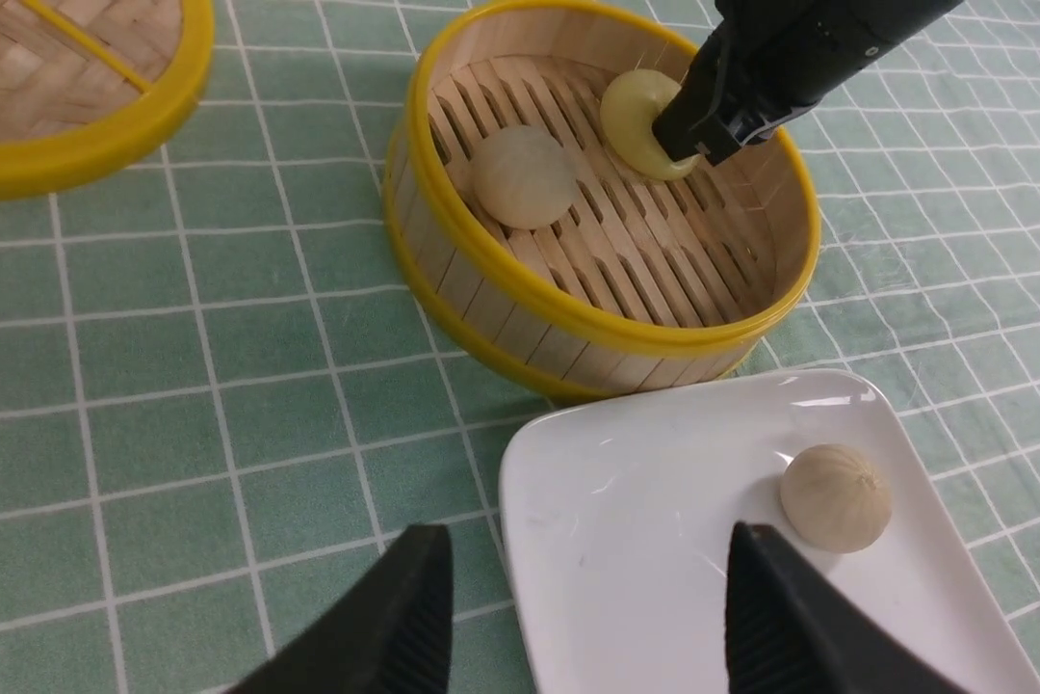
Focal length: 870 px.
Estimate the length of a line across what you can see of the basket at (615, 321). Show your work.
Physical size ≈ 21.2 cm
Edge pixels: (425, 51), (745, 355)
Size in pixels = √((745 - 425)² + (355 - 51)²) = 441 px
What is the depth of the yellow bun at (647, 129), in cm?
46.6
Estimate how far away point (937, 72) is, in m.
0.75
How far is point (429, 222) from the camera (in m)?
0.39
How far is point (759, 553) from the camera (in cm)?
11.1
